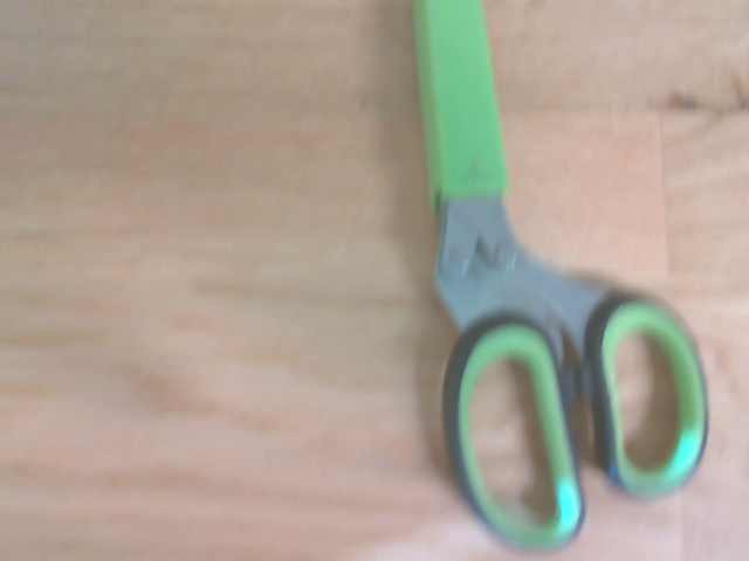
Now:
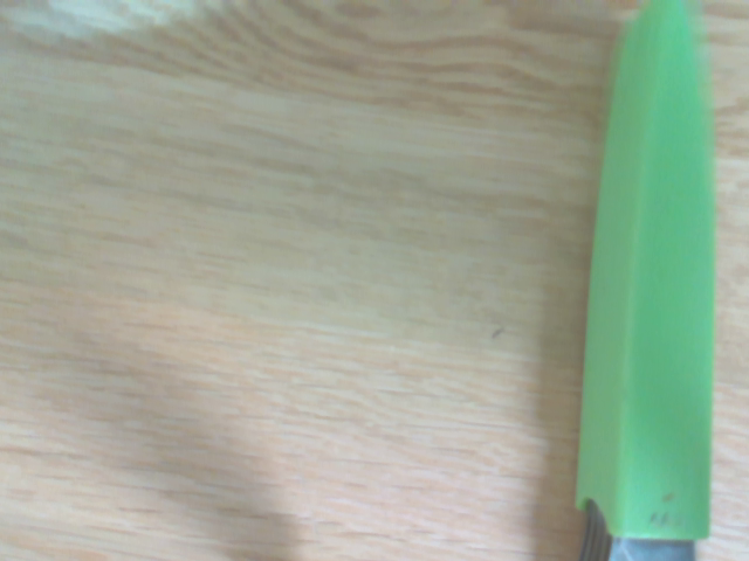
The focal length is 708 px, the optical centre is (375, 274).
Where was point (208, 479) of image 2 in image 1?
[171, 235]
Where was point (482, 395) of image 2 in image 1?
[359, 149]
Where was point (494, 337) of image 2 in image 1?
[361, 107]
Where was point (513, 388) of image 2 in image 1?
[379, 141]
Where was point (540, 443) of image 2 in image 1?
[403, 176]
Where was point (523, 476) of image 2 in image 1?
[392, 202]
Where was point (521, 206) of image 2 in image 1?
[366, 14]
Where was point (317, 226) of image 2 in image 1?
[223, 48]
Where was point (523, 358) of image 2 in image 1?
[383, 119]
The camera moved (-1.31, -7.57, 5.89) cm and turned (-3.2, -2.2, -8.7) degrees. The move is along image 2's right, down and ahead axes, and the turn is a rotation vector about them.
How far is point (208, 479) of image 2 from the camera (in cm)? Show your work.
In image 1: (171, 235)
Lens distortion: small
With the camera's turn undone = (171, 235) rotated by (3.2, 2.2, 8.7) degrees = (210, 168)
Shift in y = 168 − 479 = -311 px
Pixels from centre = 168 − 274 = -106 px
Depth = (focal length × move down − pixels from centre × move ahead) / shift = (708 × (-7.57) − (-106) × 5.89) / (-311) = (-5359.56 − (-624.34)) / (-311) = -4735.22 / (-311) = 15.2 cm
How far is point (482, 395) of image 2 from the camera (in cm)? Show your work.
In image 1: (359, 149)
Lens distortion: small
With the camera's turn undone = (359, 149) rotated by (3.2, 2.2, 8.7) degrees = (408, 109)
Shift in y = 109 − 395 = -286 px
Pixels from centre = 109 − 274 = -165 px
Depth = (focal length × move down − pixels from centre × move ahead) / shift = (708 × (-7.57) − (-165) × 5.89) / (-286) = (-5359.56 − (-971.85)) / (-286) = -4387.71 / (-286) = 15.3 cm
